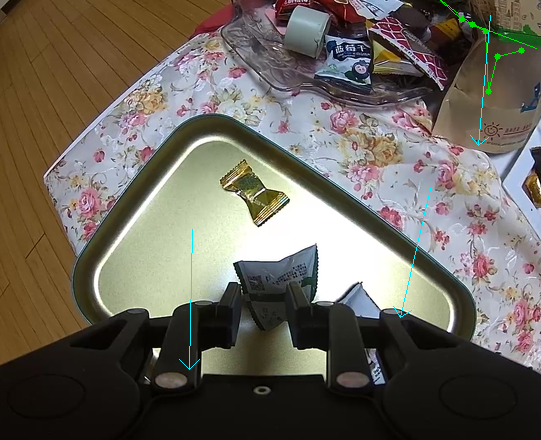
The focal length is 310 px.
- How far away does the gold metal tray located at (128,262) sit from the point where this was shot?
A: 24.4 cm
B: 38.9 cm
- A
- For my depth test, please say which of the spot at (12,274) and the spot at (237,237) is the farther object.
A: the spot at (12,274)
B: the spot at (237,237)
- A
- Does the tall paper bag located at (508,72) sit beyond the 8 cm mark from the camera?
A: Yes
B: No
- A
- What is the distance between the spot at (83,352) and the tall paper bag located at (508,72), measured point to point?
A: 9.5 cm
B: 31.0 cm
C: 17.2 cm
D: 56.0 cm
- B
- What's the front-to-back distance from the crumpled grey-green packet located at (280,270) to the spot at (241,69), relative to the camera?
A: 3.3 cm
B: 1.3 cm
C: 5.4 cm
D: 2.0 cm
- C
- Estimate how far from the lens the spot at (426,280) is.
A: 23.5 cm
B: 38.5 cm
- A
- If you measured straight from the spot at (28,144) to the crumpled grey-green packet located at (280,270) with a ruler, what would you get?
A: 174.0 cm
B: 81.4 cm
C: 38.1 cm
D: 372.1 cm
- B
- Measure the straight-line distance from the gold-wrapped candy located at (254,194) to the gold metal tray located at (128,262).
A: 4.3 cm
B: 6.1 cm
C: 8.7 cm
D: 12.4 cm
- D
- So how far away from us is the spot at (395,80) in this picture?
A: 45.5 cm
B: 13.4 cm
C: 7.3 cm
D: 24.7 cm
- D
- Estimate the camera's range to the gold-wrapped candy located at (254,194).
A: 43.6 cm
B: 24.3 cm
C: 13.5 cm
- B
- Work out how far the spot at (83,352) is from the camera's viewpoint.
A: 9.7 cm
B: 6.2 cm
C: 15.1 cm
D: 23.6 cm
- B
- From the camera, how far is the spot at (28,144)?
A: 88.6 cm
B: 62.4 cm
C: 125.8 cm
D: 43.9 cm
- B
